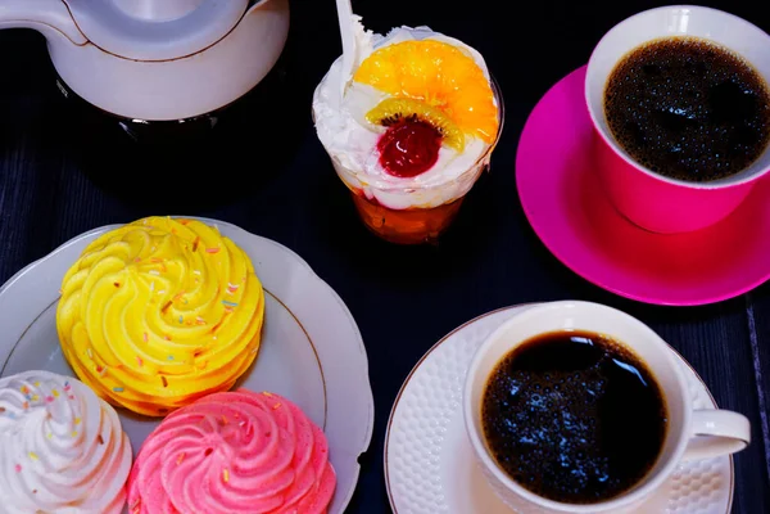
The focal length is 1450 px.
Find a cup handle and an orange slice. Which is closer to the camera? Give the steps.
Cup handle: pixel (716, 434), depth ~ 49.8 cm
Orange slice: pixel (435, 82), depth ~ 59.2 cm
Depths: 49.8 < 59.2
Closer: cup handle
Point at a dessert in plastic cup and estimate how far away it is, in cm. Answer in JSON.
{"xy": [408, 129], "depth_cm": 57.9}
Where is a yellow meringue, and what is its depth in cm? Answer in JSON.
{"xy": [159, 315], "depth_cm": 57.7}
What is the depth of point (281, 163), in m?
0.646
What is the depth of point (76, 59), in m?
0.593
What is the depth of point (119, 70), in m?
0.585
